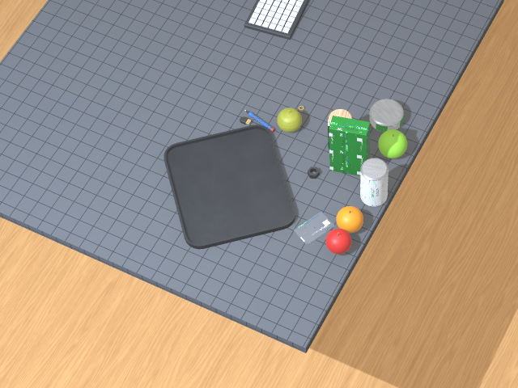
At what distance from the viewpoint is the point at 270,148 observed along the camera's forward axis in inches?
143.75

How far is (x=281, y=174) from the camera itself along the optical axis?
142.01 inches

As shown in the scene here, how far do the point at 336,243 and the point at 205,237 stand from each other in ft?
1.055

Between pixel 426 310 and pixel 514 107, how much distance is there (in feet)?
2.607

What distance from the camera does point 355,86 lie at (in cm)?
374.5

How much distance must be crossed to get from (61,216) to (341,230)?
694mm

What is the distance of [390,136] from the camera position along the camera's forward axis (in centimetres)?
357.4

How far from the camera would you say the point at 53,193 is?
3.617 meters

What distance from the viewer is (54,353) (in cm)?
426.8

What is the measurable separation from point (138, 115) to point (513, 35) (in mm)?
1611

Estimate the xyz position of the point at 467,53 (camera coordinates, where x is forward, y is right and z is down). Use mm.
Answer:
(3783, 540, -364)

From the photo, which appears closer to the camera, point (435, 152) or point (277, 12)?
point (277, 12)

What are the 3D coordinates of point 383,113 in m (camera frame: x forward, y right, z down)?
(3.651, 0.311, -0.201)

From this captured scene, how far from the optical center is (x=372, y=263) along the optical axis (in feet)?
14.354

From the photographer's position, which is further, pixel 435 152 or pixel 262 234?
pixel 435 152

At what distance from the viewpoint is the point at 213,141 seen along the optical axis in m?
3.672

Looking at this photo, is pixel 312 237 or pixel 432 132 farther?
pixel 432 132
